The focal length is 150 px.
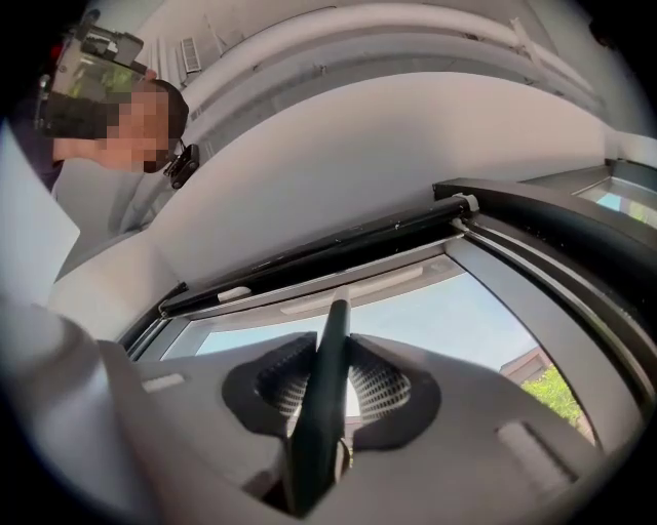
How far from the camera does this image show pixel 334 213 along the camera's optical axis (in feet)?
0.911

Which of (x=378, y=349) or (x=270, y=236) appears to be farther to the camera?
(x=270, y=236)

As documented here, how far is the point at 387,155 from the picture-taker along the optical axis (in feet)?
0.728

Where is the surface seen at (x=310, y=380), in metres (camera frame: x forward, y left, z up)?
(0.084, 0.014, -0.072)

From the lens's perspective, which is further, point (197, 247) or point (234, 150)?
point (197, 247)

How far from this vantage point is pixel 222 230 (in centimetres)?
30.5

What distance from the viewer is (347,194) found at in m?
0.259

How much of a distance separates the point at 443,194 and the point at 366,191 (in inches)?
5.36

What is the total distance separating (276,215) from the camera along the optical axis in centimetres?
28.6

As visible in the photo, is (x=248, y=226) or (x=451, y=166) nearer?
(x=451, y=166)

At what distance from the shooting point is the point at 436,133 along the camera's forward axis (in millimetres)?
191

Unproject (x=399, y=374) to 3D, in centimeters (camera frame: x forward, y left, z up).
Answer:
(6.1, -3.1, -5.2)

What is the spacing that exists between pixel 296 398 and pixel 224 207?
0.351 meters

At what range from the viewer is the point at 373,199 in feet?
0.853

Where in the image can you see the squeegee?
(322, 411)

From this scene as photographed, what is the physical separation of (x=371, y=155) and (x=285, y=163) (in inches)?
5.69

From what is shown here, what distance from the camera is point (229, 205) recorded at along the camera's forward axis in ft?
0.914

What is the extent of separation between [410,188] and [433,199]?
51 millimetres
